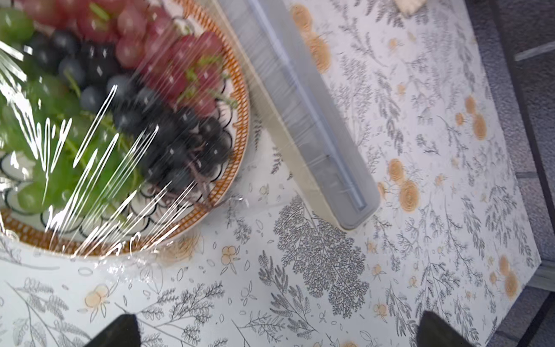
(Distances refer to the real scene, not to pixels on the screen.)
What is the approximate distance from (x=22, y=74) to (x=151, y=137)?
8.5cm

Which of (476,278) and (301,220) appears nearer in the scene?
(301,220)

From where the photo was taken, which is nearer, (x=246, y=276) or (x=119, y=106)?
(x=119, y=106)

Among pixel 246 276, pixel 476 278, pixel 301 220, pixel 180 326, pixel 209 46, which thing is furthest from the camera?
pixel 476 278

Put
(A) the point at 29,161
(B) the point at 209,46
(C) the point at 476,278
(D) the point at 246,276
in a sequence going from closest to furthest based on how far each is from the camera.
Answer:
(A) the point at 29,161, (B) the point at 209,46, (D) the point at 246,276, (C) the point at 476,278

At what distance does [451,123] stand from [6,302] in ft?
1.837

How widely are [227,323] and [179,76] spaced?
0.215 meters

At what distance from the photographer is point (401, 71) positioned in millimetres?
404

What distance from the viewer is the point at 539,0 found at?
430mm

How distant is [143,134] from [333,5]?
0.277 m

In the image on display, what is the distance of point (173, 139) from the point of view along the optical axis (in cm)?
21.2

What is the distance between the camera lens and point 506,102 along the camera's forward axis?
0.519 meters

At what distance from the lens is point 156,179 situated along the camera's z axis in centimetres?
21.4

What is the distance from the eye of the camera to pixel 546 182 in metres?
0.528

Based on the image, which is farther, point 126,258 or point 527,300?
point 527,300

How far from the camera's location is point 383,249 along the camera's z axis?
1.244 ft

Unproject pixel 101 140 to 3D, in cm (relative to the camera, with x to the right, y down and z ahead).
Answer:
(-12.2, -2.1, 19.4)

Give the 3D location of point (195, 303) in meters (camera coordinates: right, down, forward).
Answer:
(-0.075, 0.110, 0.262)

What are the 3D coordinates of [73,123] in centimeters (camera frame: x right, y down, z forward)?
(-13.8, -3.1, 18.9)

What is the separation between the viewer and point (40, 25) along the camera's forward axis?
0.182 m

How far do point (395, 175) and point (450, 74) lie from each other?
0.204 metres

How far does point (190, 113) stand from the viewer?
0.225 meters

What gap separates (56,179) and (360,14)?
14.61 inches
